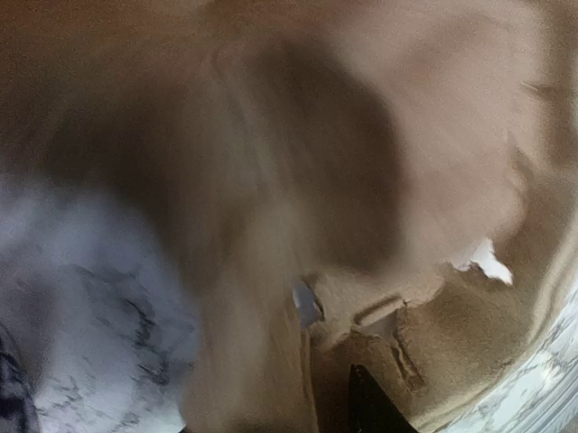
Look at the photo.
The 3D distance between point (107, 143) and point (212, 185) comes to 3.9 centimeters.
Taking depth into account, point (220, 138) and point (369, 81) are 5.6 centimeters apart.
Between point (268, 308) and point (75, 29), the distance is 12.4 centimeters.
The distance from the camera to point (220, 138) is 9.2 centimeters.
Point (212, 185) has a depth from the camera of 9.3 centimeters.
Of point (386, 154) and point (107, 143), nearest the camera position is point (107, 143).
The camera sees point (369, 81) at a depth of 10.0 centimeters.
